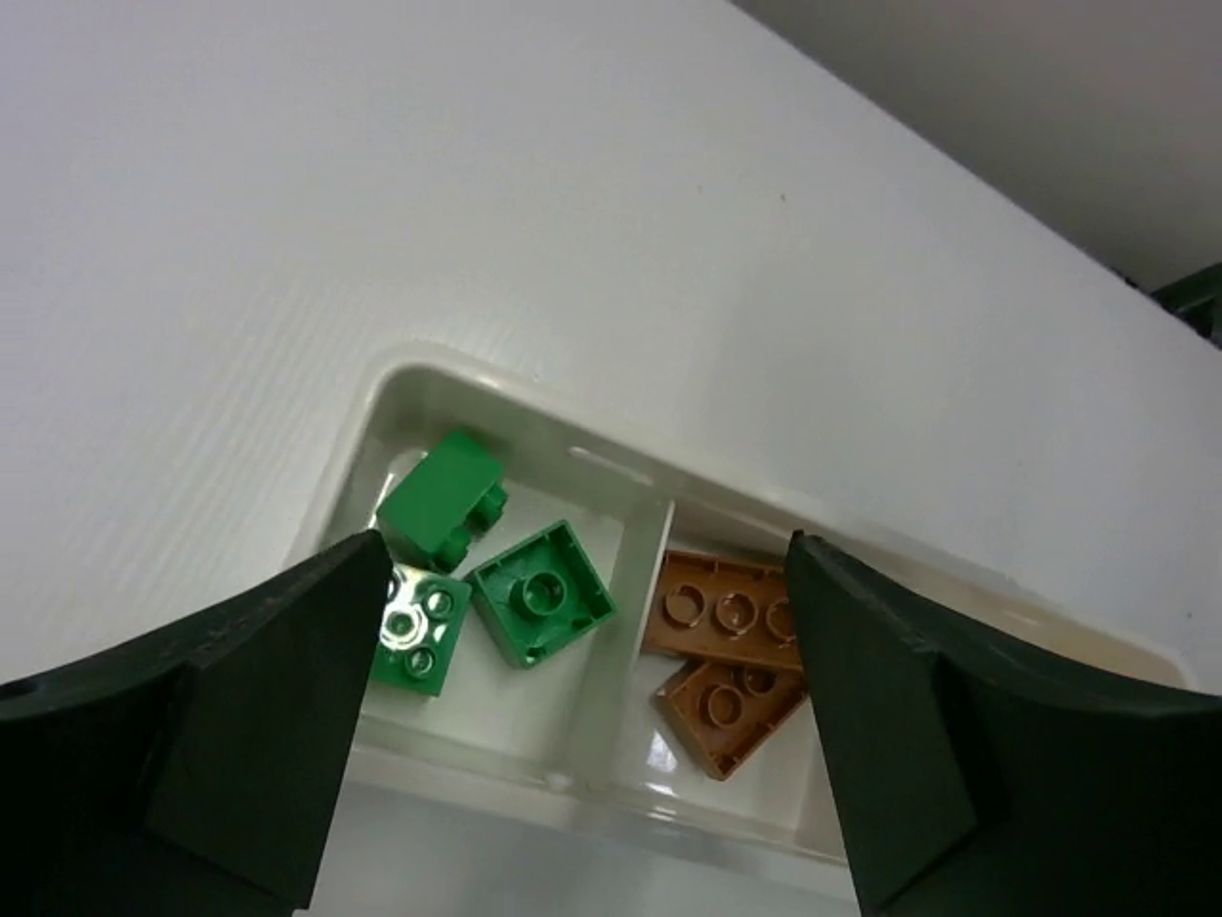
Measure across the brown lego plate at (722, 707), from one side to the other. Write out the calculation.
True size ≈ 3.5 cm
Edges: (683, 743), (760, 668)
Size in pixels = √((760 − 683)² + (743 − 668)²) = 107 px
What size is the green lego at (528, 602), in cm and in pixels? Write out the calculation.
True size ≈ 3.4 cm
Edges: (489, 625), (592, 567)
Size in pixels = √((592 − 489)² + (625 − 567)²) = 118 px
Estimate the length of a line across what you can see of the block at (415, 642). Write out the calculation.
True size ≈ 3.1 cm
Edges: (403, 686), (435, 574)
Size in pixels = √((435 − 403)² + (686 − 574)²) = 116 px
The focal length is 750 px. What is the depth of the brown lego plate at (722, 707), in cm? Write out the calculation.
Distance = focal length × true size ÷ size in pixels = 750 × 3.5 ÷ 107 = 24.5 cm
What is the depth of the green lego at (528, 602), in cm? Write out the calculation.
Distance = focal length × true size ÷ size in pixels = 750 × 3.4 ÷ 118 = 21.6 cm
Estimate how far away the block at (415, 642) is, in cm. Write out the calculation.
Distance = focal length × true size ÷ size in pixels = 750 × 3.1 ÷ 116 = 20.0 cm
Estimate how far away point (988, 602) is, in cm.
24.2
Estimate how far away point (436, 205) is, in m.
0.259
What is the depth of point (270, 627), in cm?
10.0
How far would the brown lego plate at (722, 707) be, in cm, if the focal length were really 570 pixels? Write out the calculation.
Distance = focal length × true size ÷ size in pixels = 570 × 3.5 ÷ 107 = 18.6 cm
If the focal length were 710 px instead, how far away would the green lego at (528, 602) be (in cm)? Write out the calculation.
Distance = focal length × true size ÷ size in pixels = 710 × 3.4 ÷ 118 = 20.5 cm
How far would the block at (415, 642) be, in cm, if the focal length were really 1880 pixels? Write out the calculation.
Distance = focal length × true size ÷ size in pixels = 1880 × 3.1 ÷ 116 = 50.2 cm
